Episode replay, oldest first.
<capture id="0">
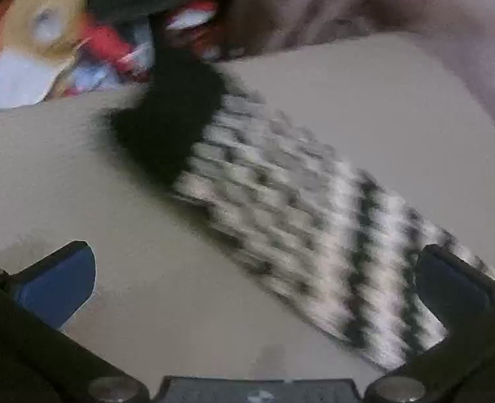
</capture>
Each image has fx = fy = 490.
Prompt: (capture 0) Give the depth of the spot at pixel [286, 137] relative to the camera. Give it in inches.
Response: 12.0 in.

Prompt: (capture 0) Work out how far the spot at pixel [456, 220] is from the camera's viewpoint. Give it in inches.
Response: 15.0 in.

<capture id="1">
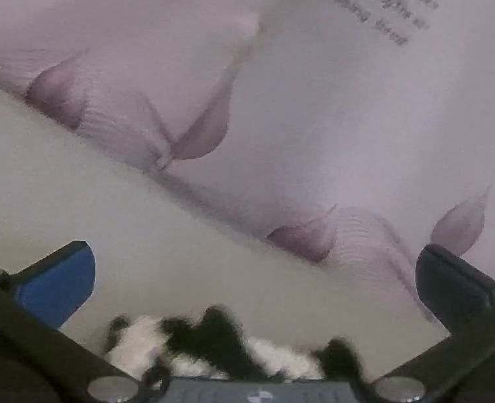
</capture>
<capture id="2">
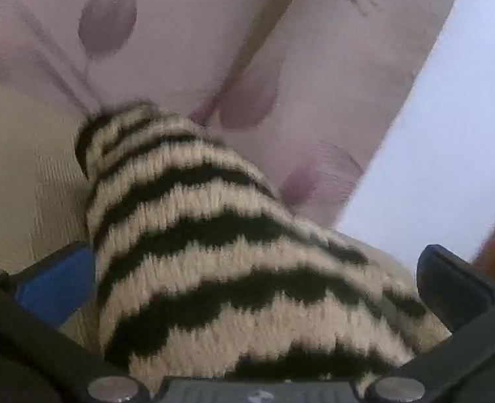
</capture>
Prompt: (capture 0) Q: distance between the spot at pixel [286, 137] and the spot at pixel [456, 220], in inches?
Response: 6.9 in.

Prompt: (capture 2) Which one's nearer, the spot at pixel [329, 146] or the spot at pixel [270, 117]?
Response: The spot at pixel [270, 117].

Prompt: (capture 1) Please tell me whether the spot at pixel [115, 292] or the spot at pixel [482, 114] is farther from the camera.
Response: The spot at pixel [482, 114].

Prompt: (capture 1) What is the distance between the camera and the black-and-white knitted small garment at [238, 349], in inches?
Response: 10.7 in.

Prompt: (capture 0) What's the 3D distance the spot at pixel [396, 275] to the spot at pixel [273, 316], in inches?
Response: 3.7 in.

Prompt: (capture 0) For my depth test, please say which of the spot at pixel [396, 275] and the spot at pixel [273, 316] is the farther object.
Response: The spot at pixel [396, 275].

